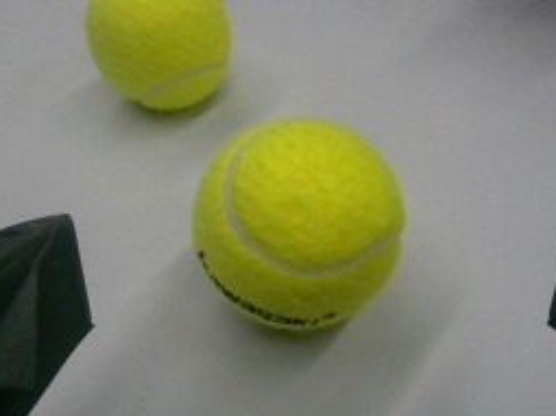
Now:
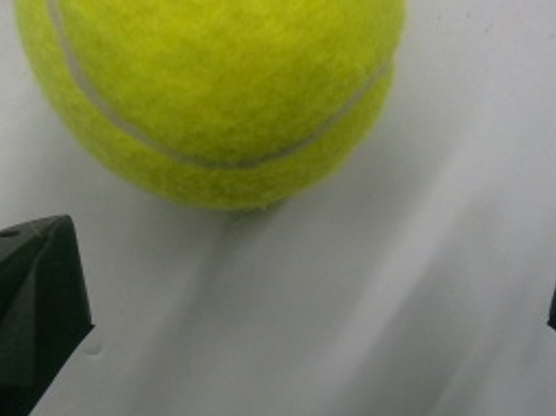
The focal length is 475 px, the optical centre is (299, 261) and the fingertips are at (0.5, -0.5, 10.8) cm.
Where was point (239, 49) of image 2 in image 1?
[319, 203]
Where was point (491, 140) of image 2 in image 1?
[477, 317]
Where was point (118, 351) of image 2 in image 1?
out of view
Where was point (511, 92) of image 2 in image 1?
[486, 288]
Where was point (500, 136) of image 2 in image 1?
[483, 314]
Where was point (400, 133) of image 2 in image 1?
[410, 311]
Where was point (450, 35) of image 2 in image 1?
[439, 257]
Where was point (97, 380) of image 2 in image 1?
out of view
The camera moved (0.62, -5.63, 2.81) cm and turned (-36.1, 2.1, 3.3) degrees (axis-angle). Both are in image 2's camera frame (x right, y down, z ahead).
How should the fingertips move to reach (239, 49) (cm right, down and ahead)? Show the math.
Match in image 1: (319, 203)
Lens distortion: small
Corrected for the turn = (319, 203) rotated by (36.1, -2.1, -3.3) degrees = (289, -184)
Parallax in y = -184 - 49 = -233 px
Pixels from centre = -184 - 261 = -445 px
Depth = (focal length * move down - pixels from centre * move ahead) / parallax = (475 * (-5.63) - (-445) * 2.81) / (-233) = (-2674.25 - (-1250.45)) / (-233) = -1423.8 / (-233) = 6.1 cm
Right of the camera = (x - centre x) * depth / focal length = (239 - 299) * 6.1 / 475 = -0.8 cm
Down from the camera = (y - centre y) * depth / focal length = (49 - 261) * 6.1 / 475 = -2.7 cm
From the fingertips = (right, down, depth) - fingertips = (-0.8, -2.7, 6.1) - (0.5, -0.5, 10.8) = (-1.3, -2.2, -4.7) cm
Would the fingertips close on that exact spot? no
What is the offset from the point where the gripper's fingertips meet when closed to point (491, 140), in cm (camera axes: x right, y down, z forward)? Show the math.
Match in image 1: (477, 317)
Lens distortion: small
Corrected for the turn = (477, 317) rotated by (36.1, -2.1, -3.3) degrees = (475, -17)
Parallax in y = -17 - 140 = -157 px
Pixels from centre = -17 - 261 = -278 px
Depth = (focal length * move down - pixels from centre * move ahead) / parallax = (475 * (-5.63) - (-278) * 2.81) / (-157) = (-2674.25 - (-781.18)) / (-157) = -1893.07 / (-157) = 12.1 cm
Right of the camera = (x - centre x) * depth / focal length = (491 - 299) * 12.1 / 475 = 4.9 cm
Down from the camera = (y - centre y) * depth / focal length = (140 - 261) * 12.1 / 475 = -3.1 cm
From the fingertips = (right, down, depth) - fingertips = (4.9, -3.1, 12.1) - (0.5, -0.5, 10.8) = (4.4, -2.6, 1.3) cm
Would the fingertips close on that exact spot? no
